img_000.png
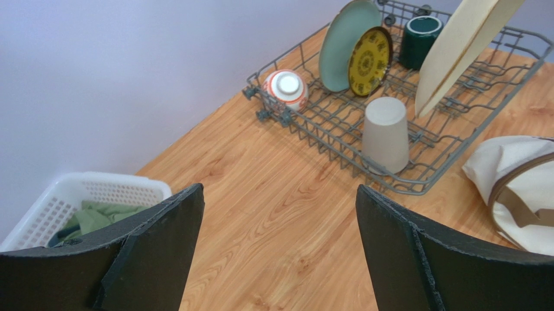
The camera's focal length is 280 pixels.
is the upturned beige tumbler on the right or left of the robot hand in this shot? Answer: Right.
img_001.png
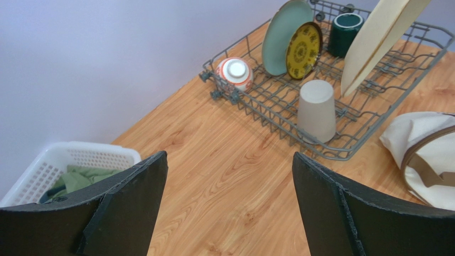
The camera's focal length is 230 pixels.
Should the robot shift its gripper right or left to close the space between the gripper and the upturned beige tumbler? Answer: Right.
